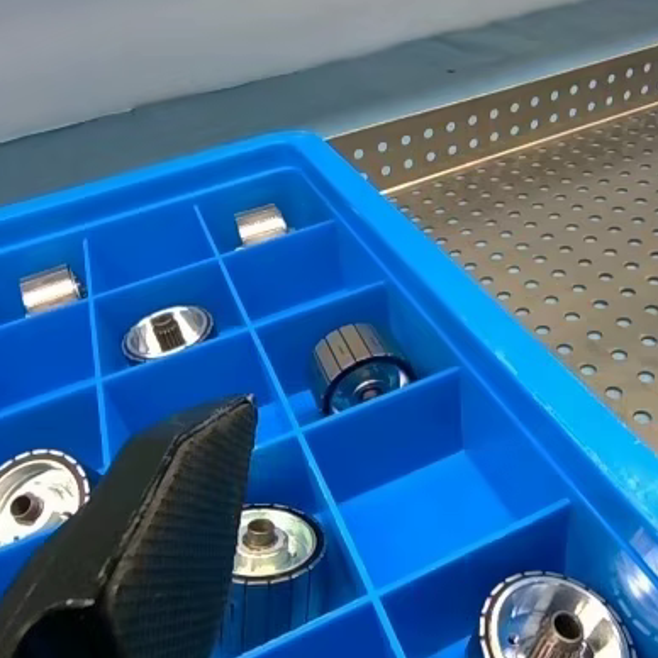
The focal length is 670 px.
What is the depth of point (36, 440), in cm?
21.6
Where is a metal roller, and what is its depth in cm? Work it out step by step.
Position in the image: (552, 655)
Opposite edges: (468, 645), (631, 645)
Apparent size = 631 − 468 = 163 px
Actual size ≈ 3.6 cm
Distance from the camera = focal length × actual size / apparent size = 670 × 3.6 / 163 = 14.8 cm
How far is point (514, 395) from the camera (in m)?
0.174
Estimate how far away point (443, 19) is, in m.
0.640
